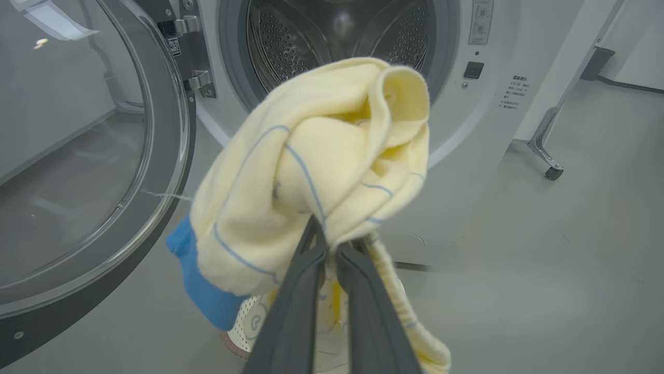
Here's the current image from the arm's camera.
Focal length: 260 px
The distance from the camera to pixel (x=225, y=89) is 0.396m.
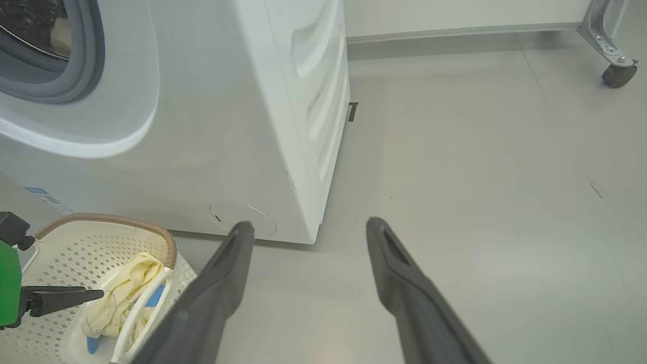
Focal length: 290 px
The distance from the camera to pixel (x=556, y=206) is 0.471m.
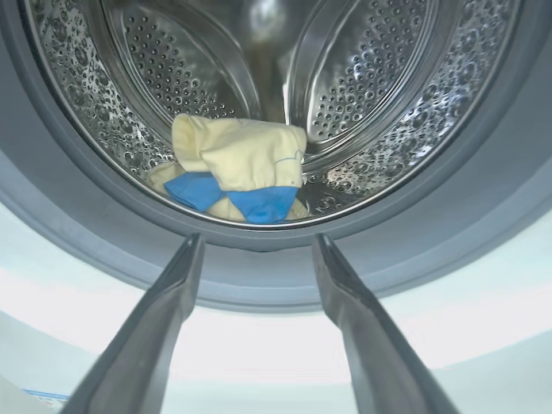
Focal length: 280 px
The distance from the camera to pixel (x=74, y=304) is 0.206m.
